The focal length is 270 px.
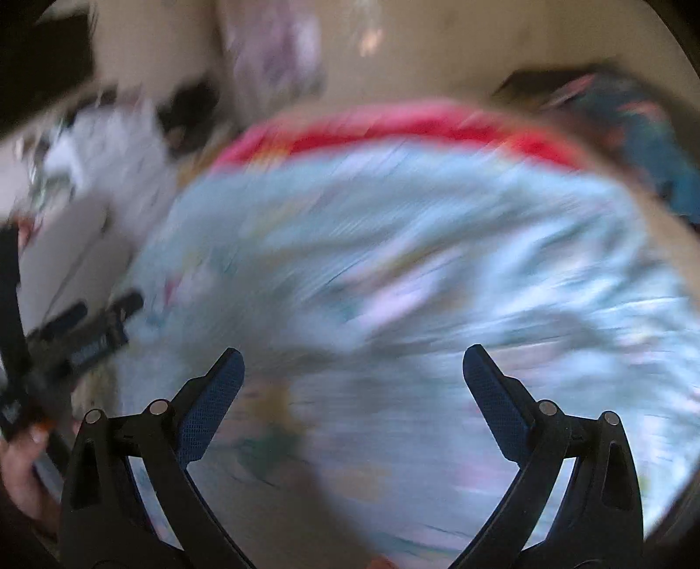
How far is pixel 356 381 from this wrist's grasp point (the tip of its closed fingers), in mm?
72

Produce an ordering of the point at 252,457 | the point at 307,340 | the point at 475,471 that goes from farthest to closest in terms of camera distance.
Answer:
the point at 307,340
the point at 252,457
the point at 475,471

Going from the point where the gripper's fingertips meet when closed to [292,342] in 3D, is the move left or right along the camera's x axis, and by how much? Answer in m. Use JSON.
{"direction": "left", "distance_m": 0.048}

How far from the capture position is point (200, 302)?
0.250 m

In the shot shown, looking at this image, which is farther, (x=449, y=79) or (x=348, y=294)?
(x=449, y=79)

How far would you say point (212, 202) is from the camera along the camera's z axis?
0.365 m

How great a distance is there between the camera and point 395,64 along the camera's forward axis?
1.849 meters

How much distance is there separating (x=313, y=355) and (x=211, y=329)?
0.344ft

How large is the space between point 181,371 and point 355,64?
8.612 ft

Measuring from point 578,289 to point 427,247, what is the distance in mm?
184

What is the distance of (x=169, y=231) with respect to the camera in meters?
0.332

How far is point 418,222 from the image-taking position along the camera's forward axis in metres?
0.301

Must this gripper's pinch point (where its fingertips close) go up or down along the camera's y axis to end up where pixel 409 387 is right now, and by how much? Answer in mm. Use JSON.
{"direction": "down", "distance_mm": 40}

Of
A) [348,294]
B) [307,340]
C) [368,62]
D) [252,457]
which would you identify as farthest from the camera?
[368,62]

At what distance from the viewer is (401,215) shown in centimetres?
31.0

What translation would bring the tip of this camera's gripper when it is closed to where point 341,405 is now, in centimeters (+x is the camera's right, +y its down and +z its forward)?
(-0.8, 5.3, 4.6)

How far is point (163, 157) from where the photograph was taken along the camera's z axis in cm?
102.3

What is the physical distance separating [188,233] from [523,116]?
1.457m

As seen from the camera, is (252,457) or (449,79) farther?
(449,79)

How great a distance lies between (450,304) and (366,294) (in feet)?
0.242

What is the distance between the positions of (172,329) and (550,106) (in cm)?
169.7

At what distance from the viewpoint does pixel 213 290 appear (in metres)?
0.256

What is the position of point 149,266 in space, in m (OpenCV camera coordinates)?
(-0.273, -0.016, 0.294)

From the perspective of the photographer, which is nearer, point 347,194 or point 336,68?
point 347,194

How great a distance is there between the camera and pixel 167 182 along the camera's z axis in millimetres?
1081

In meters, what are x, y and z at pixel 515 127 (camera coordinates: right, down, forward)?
(0.391, -0.358, 0.476)

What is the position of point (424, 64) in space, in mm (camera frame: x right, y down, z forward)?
(673, -1948, 1818)
